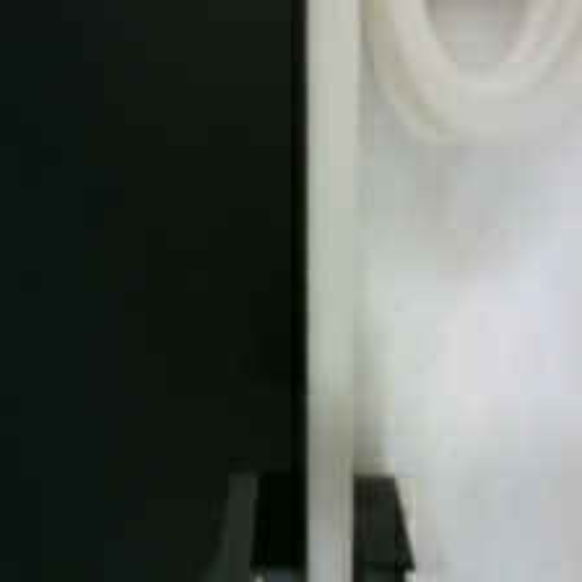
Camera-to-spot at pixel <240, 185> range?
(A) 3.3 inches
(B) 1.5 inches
(A)
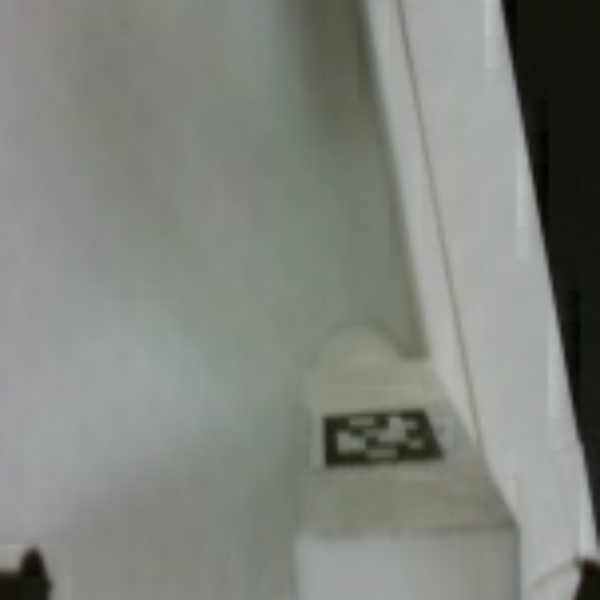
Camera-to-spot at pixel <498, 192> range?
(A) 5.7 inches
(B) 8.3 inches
(A)
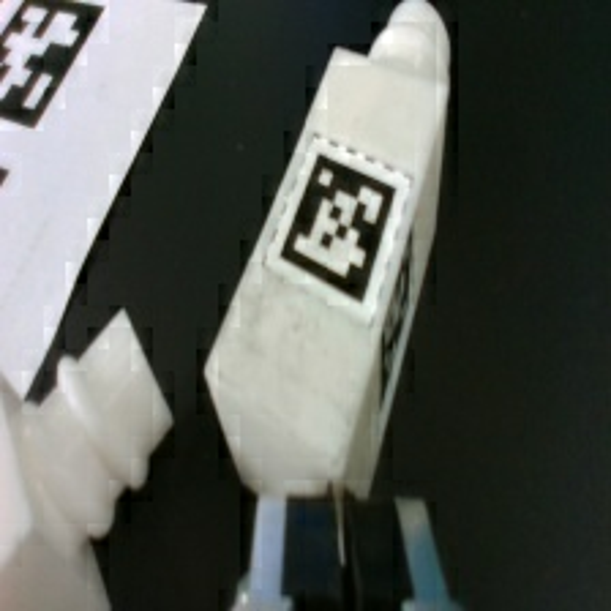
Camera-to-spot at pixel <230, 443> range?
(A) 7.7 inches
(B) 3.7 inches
(B)
